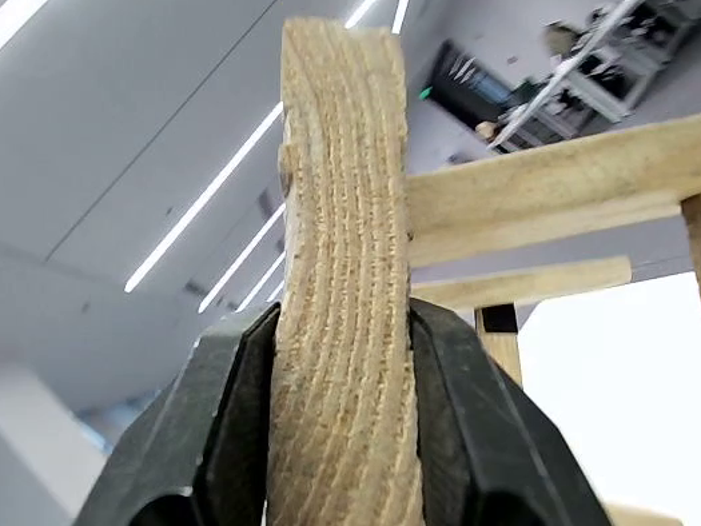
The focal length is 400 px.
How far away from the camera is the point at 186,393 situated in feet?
0.203

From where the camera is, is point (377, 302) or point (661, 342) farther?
point (661, 342)

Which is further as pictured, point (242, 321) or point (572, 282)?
point (572, 282)

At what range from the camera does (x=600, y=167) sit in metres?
0.108

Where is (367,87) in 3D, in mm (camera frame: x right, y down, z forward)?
(4, -44, 105)

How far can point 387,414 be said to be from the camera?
74 millimetres

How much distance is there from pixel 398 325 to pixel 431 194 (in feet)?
0.142

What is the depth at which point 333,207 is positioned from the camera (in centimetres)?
9.3

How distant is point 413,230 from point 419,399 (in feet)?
0.159

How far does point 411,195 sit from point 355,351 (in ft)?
0.159

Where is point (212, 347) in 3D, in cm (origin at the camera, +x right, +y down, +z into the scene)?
(-2.5, 1.5, 7.2)

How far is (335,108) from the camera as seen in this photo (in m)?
0.102

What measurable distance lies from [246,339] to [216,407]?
1.7 cm

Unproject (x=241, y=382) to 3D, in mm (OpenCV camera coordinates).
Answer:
(-18, 20, 65)

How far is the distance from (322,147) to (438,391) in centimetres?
6.3

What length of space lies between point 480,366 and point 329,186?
0.173ft

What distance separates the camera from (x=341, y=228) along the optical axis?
91 millimetres

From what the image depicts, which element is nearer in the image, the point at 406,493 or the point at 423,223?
the point at 406,493

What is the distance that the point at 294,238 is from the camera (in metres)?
0.093

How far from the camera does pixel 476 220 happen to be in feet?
0.360

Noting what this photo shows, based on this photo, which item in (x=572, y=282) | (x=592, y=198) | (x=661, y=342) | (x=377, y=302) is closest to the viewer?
(x=377, y=302)

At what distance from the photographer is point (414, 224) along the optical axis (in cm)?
10.8

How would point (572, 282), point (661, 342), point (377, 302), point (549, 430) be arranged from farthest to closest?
point (661, 342), point (572, 282), point (377, 302), point (549, 430)
